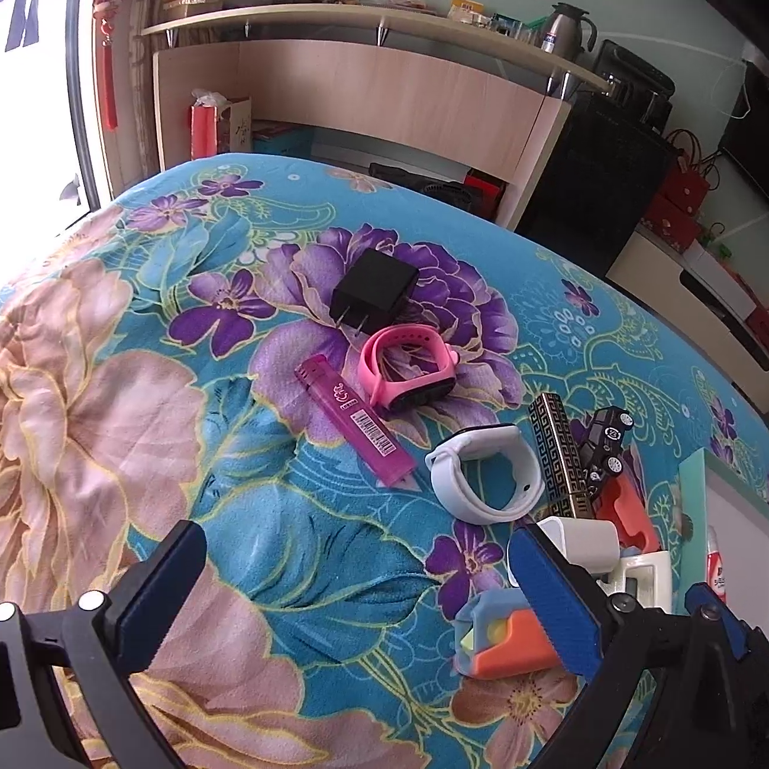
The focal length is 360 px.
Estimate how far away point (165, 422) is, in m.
0.166
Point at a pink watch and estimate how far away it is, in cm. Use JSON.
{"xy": [395, 396], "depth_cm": 18.2}
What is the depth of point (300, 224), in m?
0.277
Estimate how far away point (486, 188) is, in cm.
110.7
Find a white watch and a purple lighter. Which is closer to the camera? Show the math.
White watch: pixel (484, 442), depth: about 15.8 cm
Purple lighter: pixel (329, 391), depth: about 18.4 cm
Depths: 15.8 < 18.4
Answer: white watch
